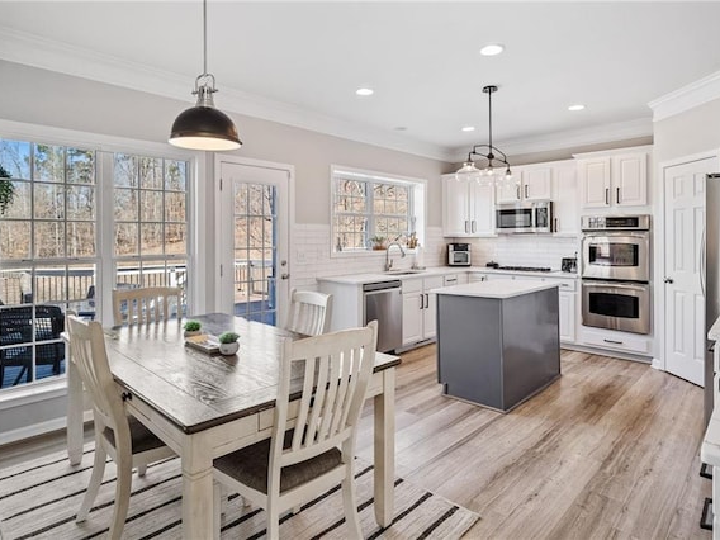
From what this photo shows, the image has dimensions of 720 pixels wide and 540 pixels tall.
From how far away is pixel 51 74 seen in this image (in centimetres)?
304

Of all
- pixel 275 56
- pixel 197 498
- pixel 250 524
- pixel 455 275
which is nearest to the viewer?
pixel 197 498

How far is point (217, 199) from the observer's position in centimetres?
394

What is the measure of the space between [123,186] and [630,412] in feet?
14.2

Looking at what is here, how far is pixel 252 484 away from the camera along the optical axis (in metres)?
1.65

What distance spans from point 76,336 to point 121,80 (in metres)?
2.36

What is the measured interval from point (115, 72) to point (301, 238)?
218 cm

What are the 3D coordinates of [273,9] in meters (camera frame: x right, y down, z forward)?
(-0.51, -1.53, 2.61)

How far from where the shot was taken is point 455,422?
334 cm

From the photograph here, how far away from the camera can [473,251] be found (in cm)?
681

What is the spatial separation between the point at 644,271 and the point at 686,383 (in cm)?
119

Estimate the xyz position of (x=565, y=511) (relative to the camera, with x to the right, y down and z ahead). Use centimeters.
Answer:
(103, 121, 226)

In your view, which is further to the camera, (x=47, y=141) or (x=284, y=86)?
(x=284, y=86)

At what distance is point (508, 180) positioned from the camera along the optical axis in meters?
3.91

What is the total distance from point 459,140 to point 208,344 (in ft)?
15.9

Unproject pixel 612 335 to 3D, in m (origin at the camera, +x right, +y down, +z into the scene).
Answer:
(2.84, 0.73, 5.12)

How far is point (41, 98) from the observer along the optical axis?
300cm

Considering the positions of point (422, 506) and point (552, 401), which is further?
point (552, 401)

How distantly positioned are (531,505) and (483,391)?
137cm

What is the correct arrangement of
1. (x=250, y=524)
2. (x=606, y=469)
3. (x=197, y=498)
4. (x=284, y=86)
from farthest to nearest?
(x=284, y=86) → (x=606, y=469) → (x=250, y=524) → (x=197, y=498)

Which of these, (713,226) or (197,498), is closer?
(197,498)

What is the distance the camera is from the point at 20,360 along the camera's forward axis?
306 centimetres

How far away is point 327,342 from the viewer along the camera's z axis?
64.8 inches
